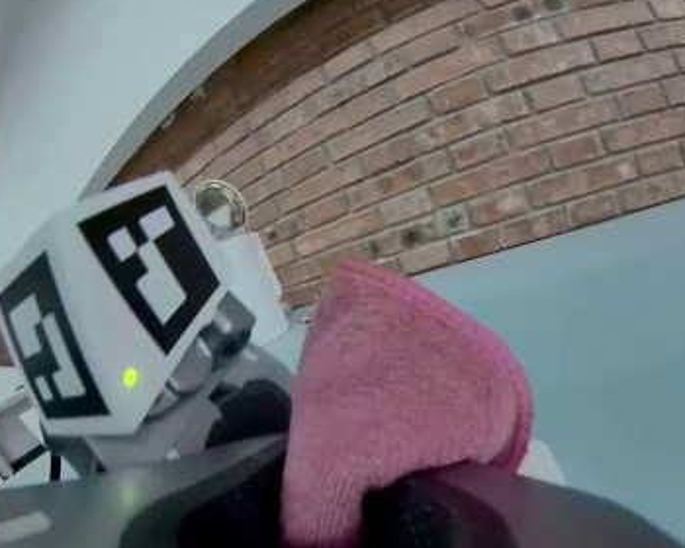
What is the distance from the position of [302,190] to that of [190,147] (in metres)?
0.399

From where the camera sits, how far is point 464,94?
50.9cm

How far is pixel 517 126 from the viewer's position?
489 mm

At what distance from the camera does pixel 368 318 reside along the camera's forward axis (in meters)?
0.098

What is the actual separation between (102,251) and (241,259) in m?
0.479

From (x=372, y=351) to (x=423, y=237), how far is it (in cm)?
55.1

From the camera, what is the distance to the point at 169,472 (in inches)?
2.42

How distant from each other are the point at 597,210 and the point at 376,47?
0.541m

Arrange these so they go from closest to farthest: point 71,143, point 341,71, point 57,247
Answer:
1. point 57,247
2. point 341,71
3. point 71,143

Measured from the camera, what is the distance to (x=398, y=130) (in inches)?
22.56

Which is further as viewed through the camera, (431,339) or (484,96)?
(484,96)

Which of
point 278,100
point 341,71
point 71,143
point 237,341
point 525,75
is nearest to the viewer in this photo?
point 237,341

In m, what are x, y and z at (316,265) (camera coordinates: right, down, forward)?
(-0.064, -0.022, 0.721)

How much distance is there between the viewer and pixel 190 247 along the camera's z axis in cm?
12.3

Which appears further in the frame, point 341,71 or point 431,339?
point 341,71

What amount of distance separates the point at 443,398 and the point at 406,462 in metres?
0.022

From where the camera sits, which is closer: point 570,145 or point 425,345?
point 425,345

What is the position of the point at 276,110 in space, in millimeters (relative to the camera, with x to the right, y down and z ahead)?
(-153, -393, 654)

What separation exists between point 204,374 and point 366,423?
0.243ft

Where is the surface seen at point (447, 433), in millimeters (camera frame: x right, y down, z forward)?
(31, 45, 76)

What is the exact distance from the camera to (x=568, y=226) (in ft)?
1.625

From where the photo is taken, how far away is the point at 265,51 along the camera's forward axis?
620mm

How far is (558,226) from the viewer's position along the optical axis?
19.80 inches
